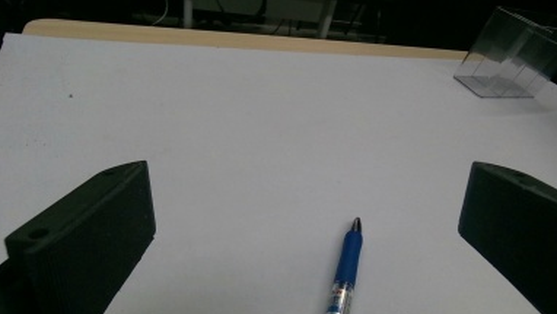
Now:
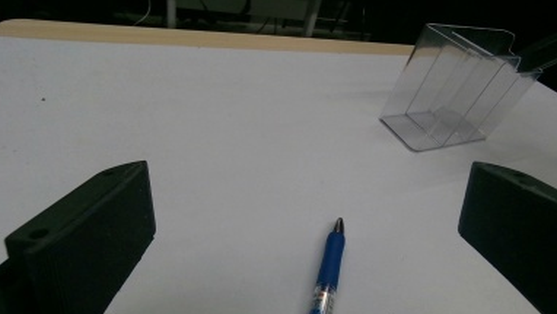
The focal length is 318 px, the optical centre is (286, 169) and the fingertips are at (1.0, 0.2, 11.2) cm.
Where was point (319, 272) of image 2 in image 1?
[336, 270]
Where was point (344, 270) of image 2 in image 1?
[362, 269]
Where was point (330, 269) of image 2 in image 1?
[347, 267]
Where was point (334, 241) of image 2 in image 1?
[352, 240]
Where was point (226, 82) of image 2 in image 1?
[244, 82]
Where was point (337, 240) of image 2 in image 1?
[355, 239]
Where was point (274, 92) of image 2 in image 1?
[292, 93]
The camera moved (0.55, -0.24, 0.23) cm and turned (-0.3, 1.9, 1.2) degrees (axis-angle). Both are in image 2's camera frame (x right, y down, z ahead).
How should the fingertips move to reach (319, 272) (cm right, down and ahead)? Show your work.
In image 1: (336, 270)
Lens distortion: small
Without the rotation = (336, 270) rotated by (0.3, -1.9, -1.2) degrees = (327, 267)
Disparity in x = 327 - 319 = 8 px, too small to triangulate
Depth ≈ 18.5 cm
Right of the camera = (x - centre x) · depth / focal length = (319 - 286) · 18.5 / 318 = 1.9 cm
Down from the camera = (y - centre y) · depth / focal length = (272 - 169) · 18.5 / 318 = 6.0 cm
Offset = (right, down, depth) - fingertips = (1.9, 6.0, 18.5) - (1.0, 0.2, 11.2) = (0.9, 5.8, 7.3) cm
Between the fingers? no
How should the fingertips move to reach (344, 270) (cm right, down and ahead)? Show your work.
In image 1: (362, 269)
Lens distortion: small
Without the rotation = (362, 269) rotated by (0.3, -1.9, -1.2) degrees = (353, 265)
Disparity in x = 353 - 344 = 9 px, too small to triangulate
Depth ≈ 19.6 cm
Right of the camera = (x - centre x) · depth / focal length = (344 - 286) · 19.6 / 318 = 3.6 cm
Down from the camera = (y - centre y) · depth / focal length = (270 - 169) · 19.6 / 318 = 6.2 cm
Offset = (right, down, depth) - fingertips = (3.6, 6.2, 19.6) - (1.0, 0.2, 11.2) = (2.6, 6.0, 8.4) cm
Between the fingers? no
